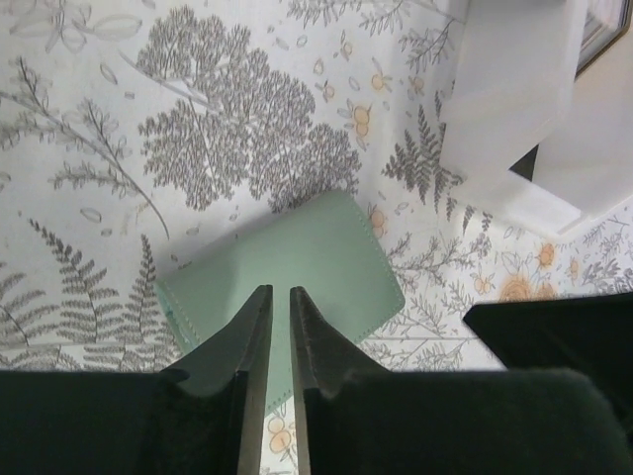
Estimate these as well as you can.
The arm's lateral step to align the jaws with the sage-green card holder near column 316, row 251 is 1.5 centimeters right.
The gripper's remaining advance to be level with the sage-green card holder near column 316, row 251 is 4.5 centimeters.
